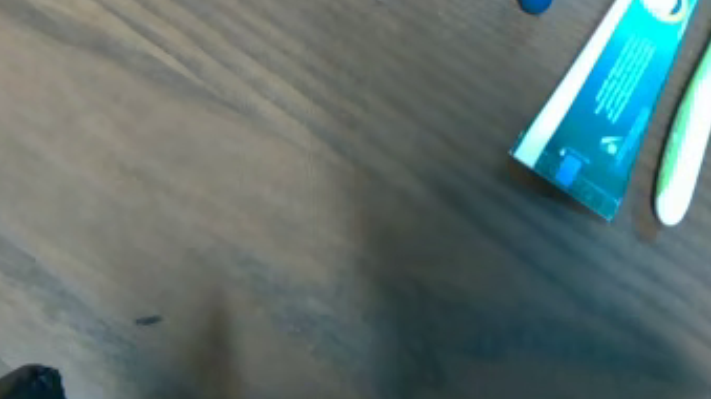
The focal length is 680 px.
From the lens, the spot at [311, 70] is about 7.7 inches away.
The estimated depth of the spot at [158, 30] from the camera is 7.7 inches.
The straight-line distance between the spot at [311, 70] and the spot at [493, 28] is 2.3 inches.
The depth of the spot at [412, 154] is 7.5 inches.
The estimated depth of the spot at [508, 32] from the camera is 8.2 inches.
Between the spot at [493, 28] and the spot at [133, 313], the one that comes first in depth is the spot at [133, 313].
